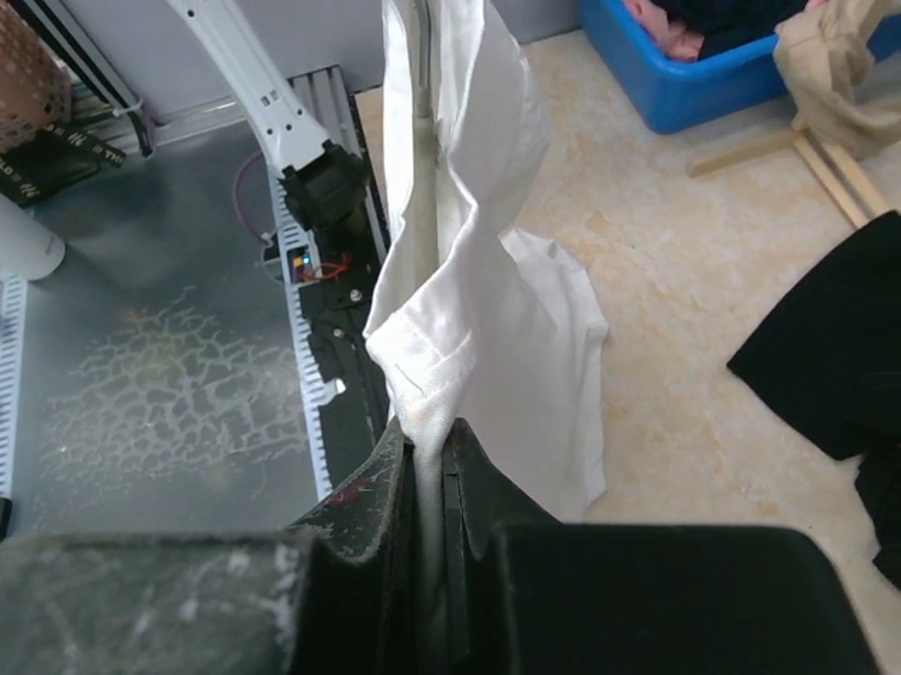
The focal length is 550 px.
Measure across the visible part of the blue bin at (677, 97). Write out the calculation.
Physical size: about 21.8 cm
Opposite edges: (603, 58), (773, 97)
Size in pixels = sqrt((773 - 603)^2 + (97 - 58)^2) = 174 px
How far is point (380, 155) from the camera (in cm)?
74.2
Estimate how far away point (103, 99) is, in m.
0.758
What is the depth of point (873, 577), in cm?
47.7
